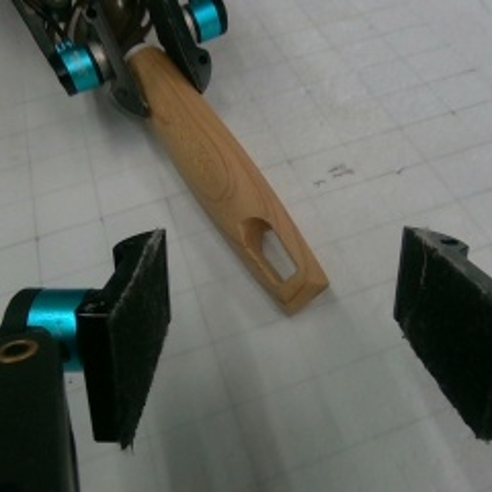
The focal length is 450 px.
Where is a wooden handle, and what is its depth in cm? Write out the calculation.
Pixel: (232, 191)
Endpoints: (195, 196), (248, 158)
Size in the image = sqrt((248 - 195)^2 + (196 - 158)^2) = 65 px
Actual size: about 2.2 cm
Distance from the camera = focal length * actual size / size in the image = 450 * 2.2 / 65 = 15.2 cm
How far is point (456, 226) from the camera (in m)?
0.15
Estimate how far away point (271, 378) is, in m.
0.13
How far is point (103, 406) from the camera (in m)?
0.07
